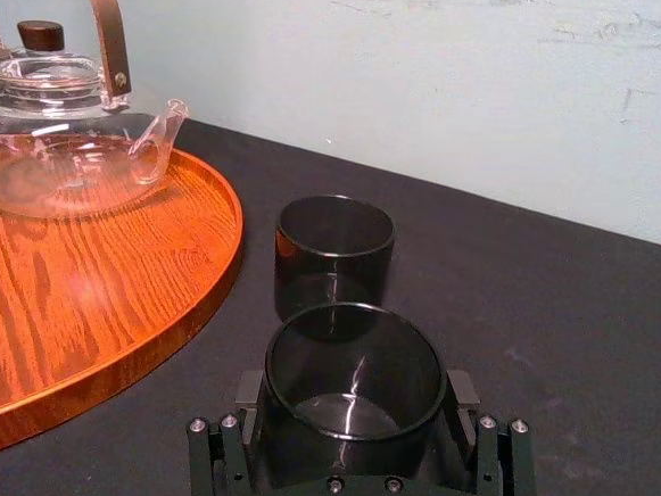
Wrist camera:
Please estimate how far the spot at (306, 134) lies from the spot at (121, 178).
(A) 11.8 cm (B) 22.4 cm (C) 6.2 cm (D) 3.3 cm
(B)
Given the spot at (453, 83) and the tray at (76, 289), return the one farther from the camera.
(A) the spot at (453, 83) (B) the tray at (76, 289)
(A)
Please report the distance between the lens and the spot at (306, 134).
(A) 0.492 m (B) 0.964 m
(A)
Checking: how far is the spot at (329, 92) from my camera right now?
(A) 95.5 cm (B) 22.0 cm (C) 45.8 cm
(C)
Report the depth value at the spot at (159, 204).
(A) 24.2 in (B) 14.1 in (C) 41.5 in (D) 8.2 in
(B)
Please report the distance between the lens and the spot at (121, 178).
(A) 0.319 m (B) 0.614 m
(A)
